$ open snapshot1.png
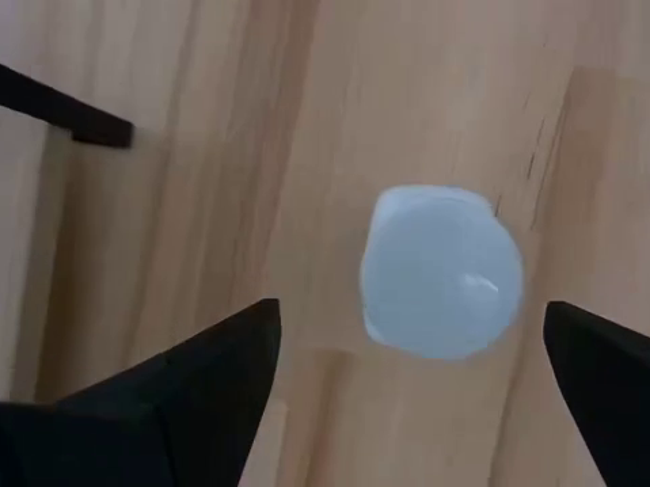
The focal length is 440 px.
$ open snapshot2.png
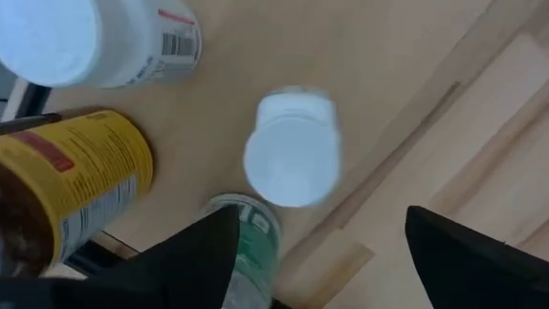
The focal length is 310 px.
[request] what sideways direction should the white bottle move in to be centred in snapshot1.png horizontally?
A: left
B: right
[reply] A
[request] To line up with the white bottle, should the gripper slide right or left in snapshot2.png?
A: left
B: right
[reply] A
